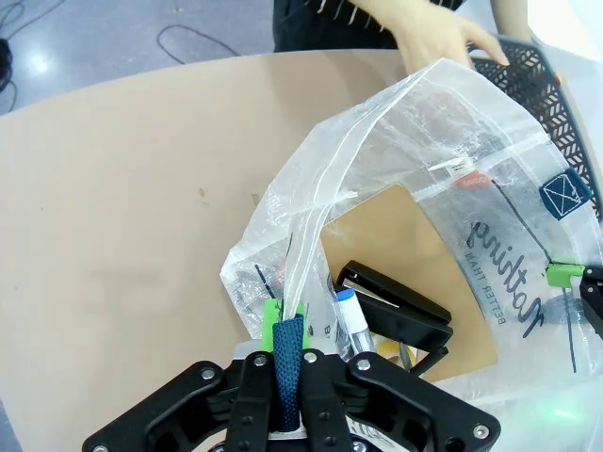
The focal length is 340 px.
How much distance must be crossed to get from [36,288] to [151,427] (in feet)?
1.100

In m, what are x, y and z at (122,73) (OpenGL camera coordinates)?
(-0.839, 0.767, -1.253)

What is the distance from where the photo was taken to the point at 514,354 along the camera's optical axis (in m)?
0.214

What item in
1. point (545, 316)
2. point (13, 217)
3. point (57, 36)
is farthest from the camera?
point (57, 36)

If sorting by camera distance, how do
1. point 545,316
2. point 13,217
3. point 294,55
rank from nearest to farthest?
point 545,316 < point 13,217 < point 294,55

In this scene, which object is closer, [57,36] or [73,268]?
[73,268]

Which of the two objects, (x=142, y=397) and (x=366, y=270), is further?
(x=142, y=397)

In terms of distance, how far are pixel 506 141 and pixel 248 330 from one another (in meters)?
0.273

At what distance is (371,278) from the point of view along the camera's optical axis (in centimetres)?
22.3

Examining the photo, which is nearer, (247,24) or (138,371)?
(138,371)

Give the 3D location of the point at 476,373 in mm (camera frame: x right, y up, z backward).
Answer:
(136, -105, -239)

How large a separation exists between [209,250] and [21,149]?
0.282 m

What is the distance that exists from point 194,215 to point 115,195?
0.311 ft

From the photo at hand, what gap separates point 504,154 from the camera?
0.155m

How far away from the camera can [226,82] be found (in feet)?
1.266

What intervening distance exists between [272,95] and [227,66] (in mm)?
73

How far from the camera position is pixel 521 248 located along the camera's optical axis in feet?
0.633

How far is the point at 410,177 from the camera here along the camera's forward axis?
19.7 centimetres

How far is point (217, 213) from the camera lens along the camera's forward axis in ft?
1.183

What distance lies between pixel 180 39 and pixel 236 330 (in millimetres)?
1551

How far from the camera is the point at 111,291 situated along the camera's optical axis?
1.040 feet

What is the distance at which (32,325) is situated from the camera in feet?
0.930

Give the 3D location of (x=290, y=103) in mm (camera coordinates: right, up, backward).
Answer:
(-22, 177, -404)
